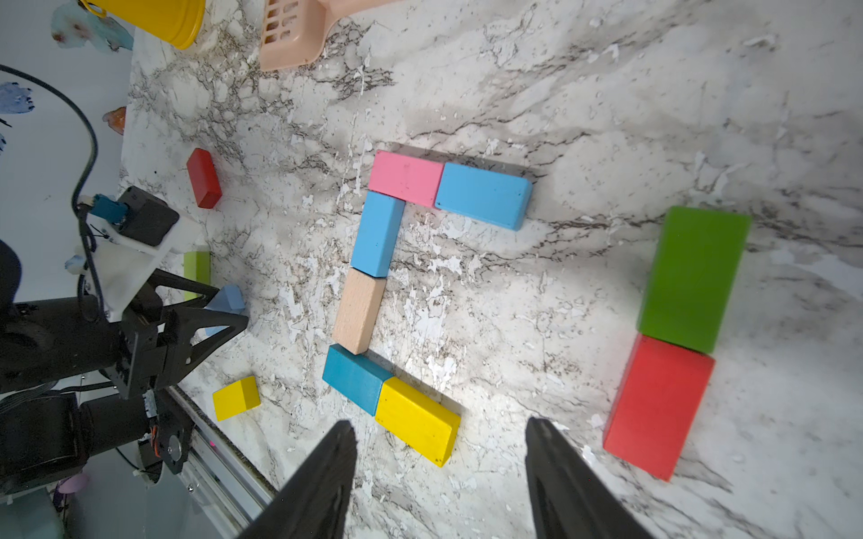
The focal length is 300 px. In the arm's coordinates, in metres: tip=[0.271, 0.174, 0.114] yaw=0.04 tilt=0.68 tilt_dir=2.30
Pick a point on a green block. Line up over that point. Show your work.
Green block: pixel (691, 280)
Where the gripper would land: (514, 359)
Gap right in the image ≈ 0.086 m
Gap up in the image ≈ 0.048 m
Image right, in the arm's axes = (cos(yaw), sin(yaw)) = (cos(0.04), sin(0.04)) = (0.999, 0.040)
Image up, in the arm's axes = (-sin(yaw), cos(yaw)) = (-0.040, 0.999)
Move = gap right × image right + gap up × image up = 0.086 × (0.999, 0.040) + 0.048 × (-0.040, 0.999) = (0.084, 0.051) m
New position = tip + move = (0.271, 0.174) + (0.084, 0.051) = (0.355, 0.225) m
Length of the move = √(0.084² + 0.051²) = 0.098 m
Lined up already (within 0.02 m)? 0.098 ≥ 0.02, so no
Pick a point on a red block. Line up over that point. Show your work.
Red block: pixel (659, 407)
Where the gripper would land: (514, 359)
Gap right in the image ≈ 0.073 m
Gap up in the image ≈ -0.010 m
Image right, in the arm's axes = (cos(yaw), sin(yaw)) = (cos(0.04), sin(0.04)) = (0.999, 0.040)
Image up, in the arm's axes = (-sin(yaw), cos(yaw)) = (-0.040, 0.999)
Move = gap right × image right + gap up × image up = 0.073 × (0.999, 0.040) + (-0.010) × (-0.040, 0.999) = (0.073, -0.007) m
New position = tip + move = (0.271, 0.174) + (0.073, -0.007) = (0.344, 0.167) m
Length of the move = √(0.073² + (-0.007)²) = 0.073 m
Lined up already (within 0.02 m)? 0.073 ≥ 0.02, so no
